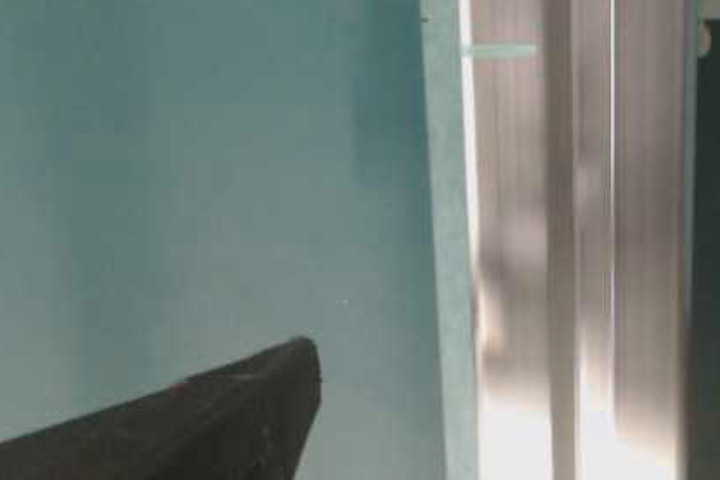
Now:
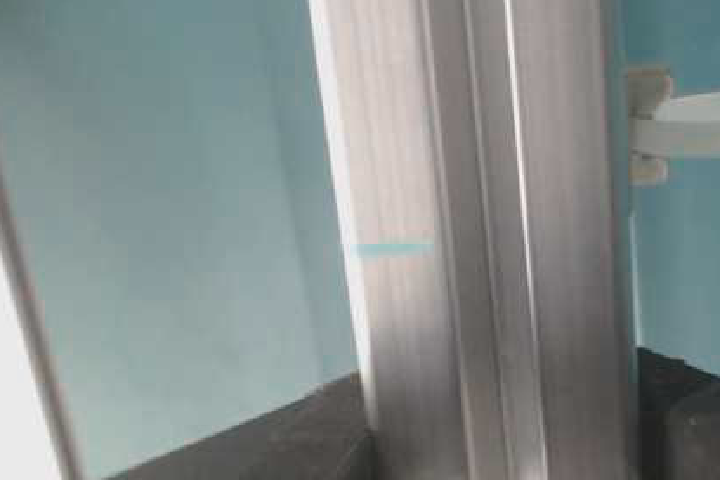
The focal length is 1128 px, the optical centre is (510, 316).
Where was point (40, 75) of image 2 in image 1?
out of view
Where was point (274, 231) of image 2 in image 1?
out of view
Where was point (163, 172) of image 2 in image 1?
out of view
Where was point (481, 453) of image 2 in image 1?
moved
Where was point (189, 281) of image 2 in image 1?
out of view
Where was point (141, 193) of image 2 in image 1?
out of view
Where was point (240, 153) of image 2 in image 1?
out of view
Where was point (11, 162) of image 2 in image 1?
out of view
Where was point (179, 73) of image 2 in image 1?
out of view
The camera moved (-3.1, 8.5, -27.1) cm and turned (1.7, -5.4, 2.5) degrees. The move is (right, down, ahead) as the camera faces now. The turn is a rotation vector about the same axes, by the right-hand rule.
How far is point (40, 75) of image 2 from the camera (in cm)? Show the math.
Same point in image 1: out of view, so can't triangulate
Estimated depth ≈ 48.6 cm
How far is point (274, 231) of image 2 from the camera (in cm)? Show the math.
Same point in image 1: out of view, so can't triangulate
Estimated depth ≈ 50.6 cm
